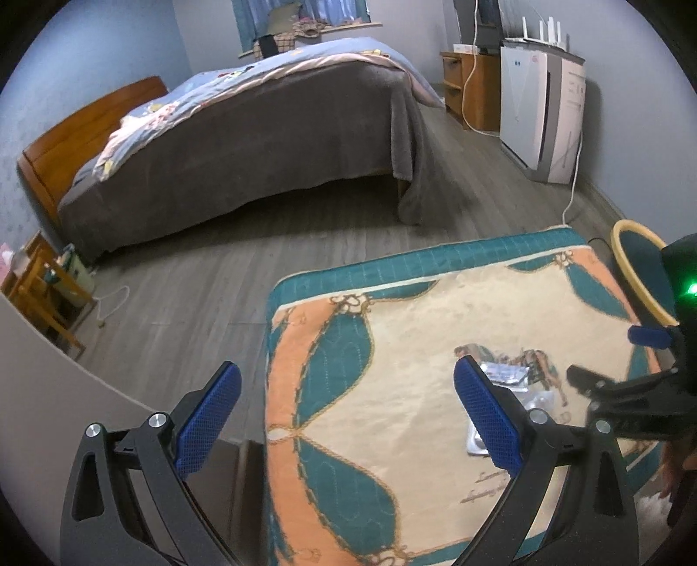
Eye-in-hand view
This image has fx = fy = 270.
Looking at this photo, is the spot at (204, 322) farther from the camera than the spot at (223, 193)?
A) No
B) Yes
A
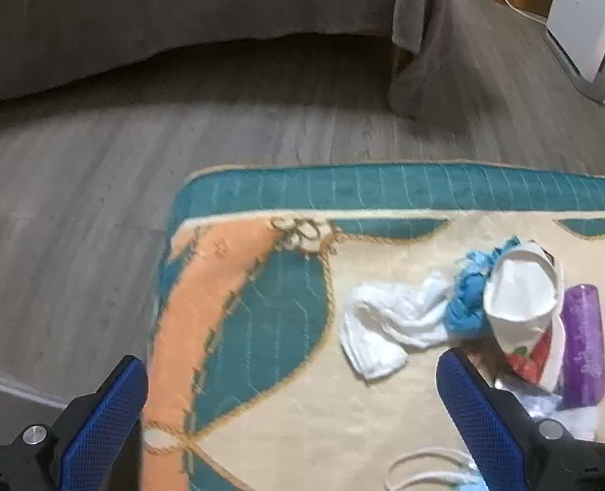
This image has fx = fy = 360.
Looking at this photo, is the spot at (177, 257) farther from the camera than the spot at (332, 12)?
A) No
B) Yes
A
